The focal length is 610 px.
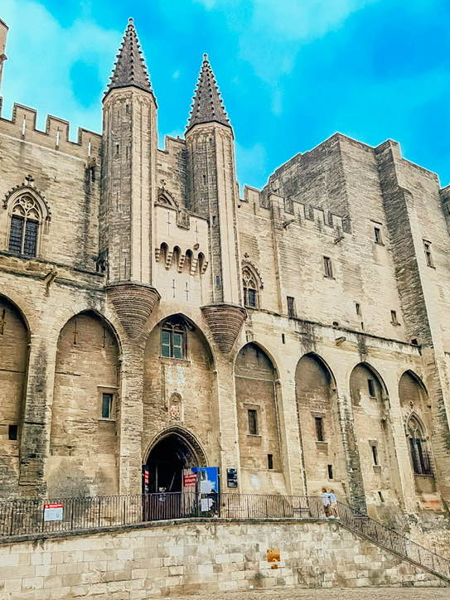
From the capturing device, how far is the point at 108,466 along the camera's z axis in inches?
796

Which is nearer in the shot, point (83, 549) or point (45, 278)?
point (83, 549)

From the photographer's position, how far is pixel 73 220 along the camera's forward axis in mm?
24313

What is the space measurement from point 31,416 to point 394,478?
58.6 feet

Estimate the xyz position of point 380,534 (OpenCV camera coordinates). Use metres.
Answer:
(6.49, 9.77, 26.03)

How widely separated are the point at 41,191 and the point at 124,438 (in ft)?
34.1

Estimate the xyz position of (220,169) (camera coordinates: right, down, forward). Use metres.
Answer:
(-0.19, -5.86, 27.35)

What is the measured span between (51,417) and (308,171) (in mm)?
26202

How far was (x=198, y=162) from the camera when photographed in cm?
2772

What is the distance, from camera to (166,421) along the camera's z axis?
22.6 m

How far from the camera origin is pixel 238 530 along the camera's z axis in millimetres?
17851

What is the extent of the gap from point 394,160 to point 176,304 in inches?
848

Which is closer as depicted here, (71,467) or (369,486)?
(71,467)

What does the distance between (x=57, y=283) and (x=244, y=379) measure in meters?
9.16

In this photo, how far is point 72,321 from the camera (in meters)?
21.3

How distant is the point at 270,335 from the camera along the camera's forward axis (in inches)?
1050

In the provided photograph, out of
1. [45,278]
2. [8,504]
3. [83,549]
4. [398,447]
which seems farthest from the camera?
[398,447]

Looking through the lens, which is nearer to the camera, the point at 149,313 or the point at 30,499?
the point at 30,499

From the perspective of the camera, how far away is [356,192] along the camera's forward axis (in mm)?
37101

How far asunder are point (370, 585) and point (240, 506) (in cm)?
496

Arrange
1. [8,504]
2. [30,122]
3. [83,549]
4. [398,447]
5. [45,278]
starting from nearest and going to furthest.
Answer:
[83,549] < [8,504] < [45,278] < [30,122] < [398,447]

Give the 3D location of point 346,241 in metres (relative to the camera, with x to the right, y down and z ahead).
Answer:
(6.86, -3.30, 34.74)

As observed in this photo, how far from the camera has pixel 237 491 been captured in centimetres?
2276
